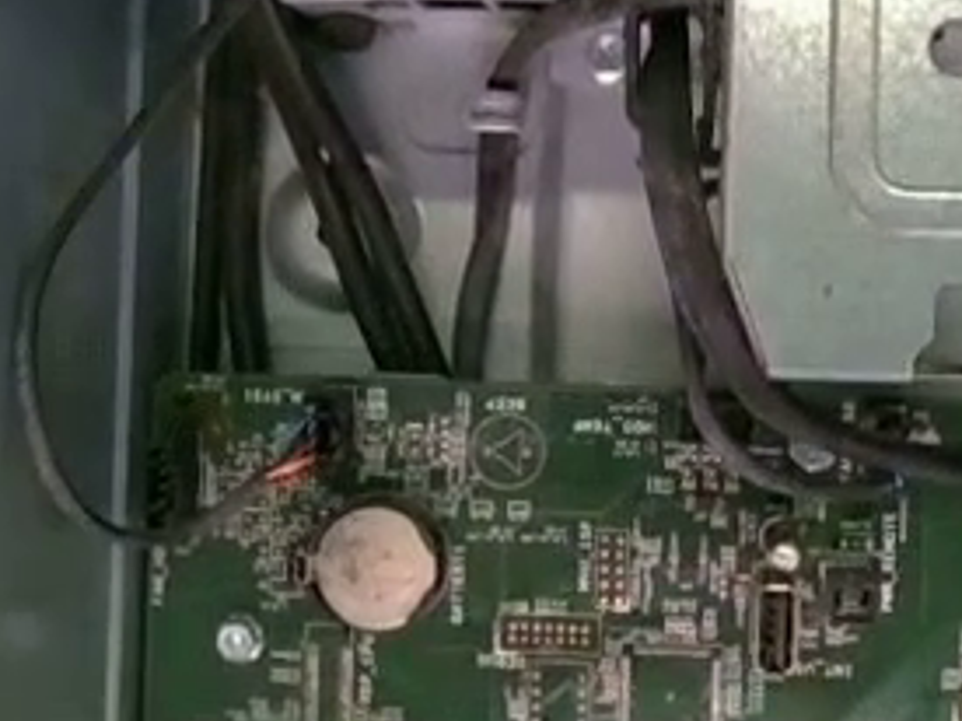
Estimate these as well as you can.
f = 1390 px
Can I get the width of the round coin battery seen at column 376, row 568? Answer in metres.

0.020 m

How far off is the round coin battery seen at column 376, row 568 from the grey metal drive cage seen at column 946, row 12?
[A] 0.087 m
[B] 0.134 m

B

The grey metal drive cage seen at column 946, row 12 vs the round coin battery seen at column 376, row 568, which is nearer the lens?
[A] the grey metal drive cage
[B] the round coin battery

A

